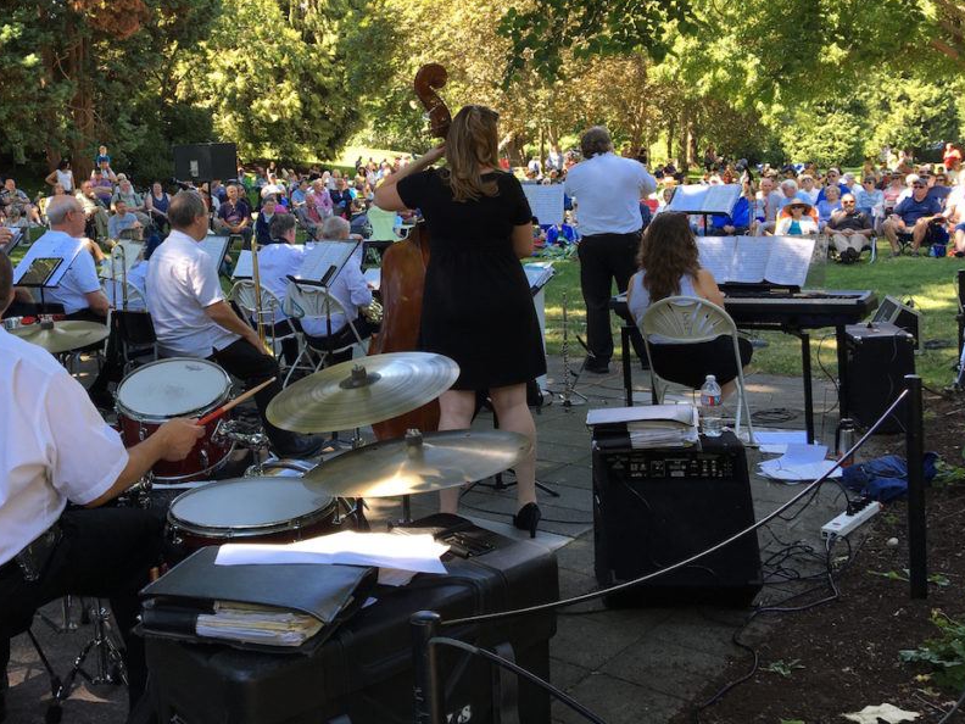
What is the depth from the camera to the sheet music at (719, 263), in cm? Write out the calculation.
Edge pixels: (720, 236), (720, 284)
Real size across the view ~ 29.5 cm
Size in the image = 284 - 236 = 48 px
Focal length ~ 1020 px
Distance from the camera = focal length * real size / size in the image = 1020 * 29.5 / 48 = 626.9 cm
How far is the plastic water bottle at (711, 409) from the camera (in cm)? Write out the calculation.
Edge pixels: (708, 374), (713, 437)
Real size across the view ~ 33.7 cm
Size in the image = sqrt((713 - 708)**2 + (437 - 374)**2) = 63 px
Distance from the camera = focal length * real size / size in the image = 1020 * 33.7 / 63 = 545.6 cm
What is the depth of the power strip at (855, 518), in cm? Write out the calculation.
Edge pixels: (825, 537), (877, 501)
Real size across the view ~ 25.3 cm
Size in the image = sqrt((877 - 825)**2 + (537 - 501)**2) = 63 px
Distance from the camera = focal length * real size / size in the image = 1020 * 25.3 / 63 = 409.6 cm
